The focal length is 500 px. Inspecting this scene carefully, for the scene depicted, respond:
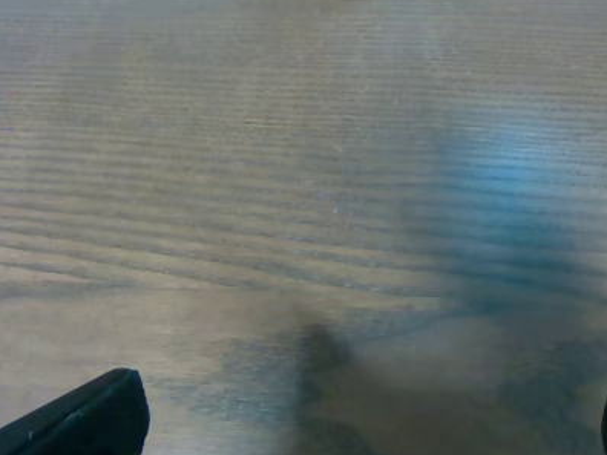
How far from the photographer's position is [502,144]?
0.202 meters

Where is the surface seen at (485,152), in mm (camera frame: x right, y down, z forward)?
(77, -32, 202)

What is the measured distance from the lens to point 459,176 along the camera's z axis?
0.200 metres

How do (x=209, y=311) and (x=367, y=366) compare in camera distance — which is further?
(x=209, y=311)

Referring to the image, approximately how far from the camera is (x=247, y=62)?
25.0 centimetres

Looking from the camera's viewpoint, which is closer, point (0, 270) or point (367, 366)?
point (367, 366)

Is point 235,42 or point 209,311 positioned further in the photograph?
point 235,42

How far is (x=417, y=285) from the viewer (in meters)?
0.183

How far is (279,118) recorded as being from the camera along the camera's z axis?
0.230 metres

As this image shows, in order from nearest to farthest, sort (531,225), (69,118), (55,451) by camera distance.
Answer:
(55,451)
(531,225)
(69,118)

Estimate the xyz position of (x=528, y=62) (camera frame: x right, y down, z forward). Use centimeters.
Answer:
(10.5, -7.7, 21.9)

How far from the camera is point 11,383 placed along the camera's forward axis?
7.77 inches

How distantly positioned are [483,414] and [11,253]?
0.648ft

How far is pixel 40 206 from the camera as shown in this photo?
23.2 cm

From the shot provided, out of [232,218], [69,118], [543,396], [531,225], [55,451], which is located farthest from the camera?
[69,118]

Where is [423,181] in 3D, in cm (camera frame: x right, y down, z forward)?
(5.0, -1.9, 20.2)

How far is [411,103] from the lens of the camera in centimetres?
22.0

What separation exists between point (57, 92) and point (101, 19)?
2.04 inches

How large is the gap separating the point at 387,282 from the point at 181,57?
15.8 centimetres

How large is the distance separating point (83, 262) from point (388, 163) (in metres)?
0.131

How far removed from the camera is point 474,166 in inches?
7.89

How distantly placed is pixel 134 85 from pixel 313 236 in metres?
0.127

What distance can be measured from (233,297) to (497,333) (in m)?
0.098
